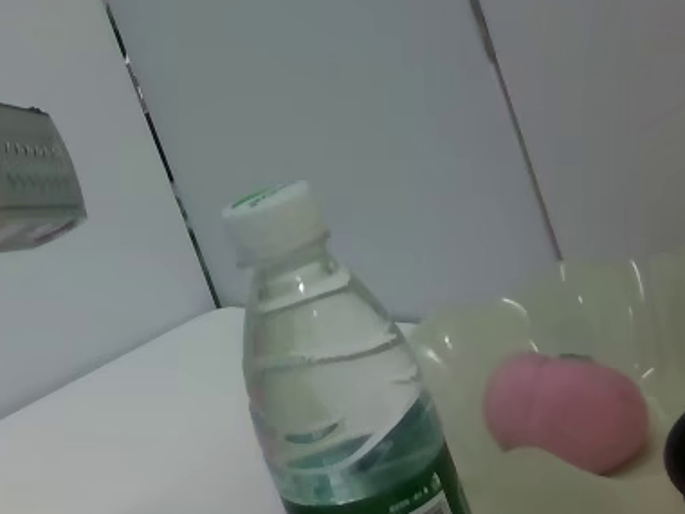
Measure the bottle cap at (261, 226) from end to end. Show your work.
Physical span ≈ 2.9 cm
Edges: (231, 238), (315, 207)
Apparent span = √((315 - 231)² + (238 - 207)²) = 90 px
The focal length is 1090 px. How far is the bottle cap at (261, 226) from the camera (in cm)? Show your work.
Distance = focal length · physical span / apparent span = 1090 · 2.9 / 90 = 35.1 cm
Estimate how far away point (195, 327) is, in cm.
92.1
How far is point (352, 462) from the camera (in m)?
0.346
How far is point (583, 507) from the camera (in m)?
0.398
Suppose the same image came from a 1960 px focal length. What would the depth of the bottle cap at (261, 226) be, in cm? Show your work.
Distance = focal length · physical span / apparent span = 1960 · 2.9 / 90 = 63.2 cm
